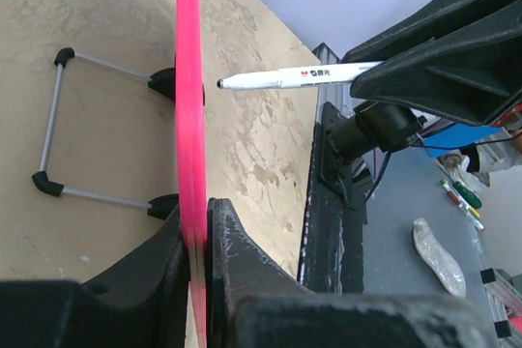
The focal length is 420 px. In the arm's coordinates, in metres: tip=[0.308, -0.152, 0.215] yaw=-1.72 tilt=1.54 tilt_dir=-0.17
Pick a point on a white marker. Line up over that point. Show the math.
White marker: pixel (301, 76)
Spot straight below the gripper: (22, 331)
Offset right in the image ≈ 0.036 m
Offset up in the image ≈ 0.075 m
Image right, in the arm's axes = (cos(yaw), sin(yaw)) = (cos(-1.72), sin(-1.72)) = (-0.149, -0.989)
Image up, in the arm's axes = (-sin(yaw), cos(yaw)) = (0.989, -0.149)
Move = offset right × image right + offset up × image up = 0.036 × (-0.149, -0.989) + 0.075 × (0.989, -0.149) = (0.069, -0.047) m
Goal = tip + move = (0.308, -0.152) + (0.069, -0.047) = (0.377, -0.199) m
Distance to move = √(0.069² + (-0.047)²) = 0.083 m
Lined up already (within 0.02 m)? 0.083 ≥ 0.02, so no
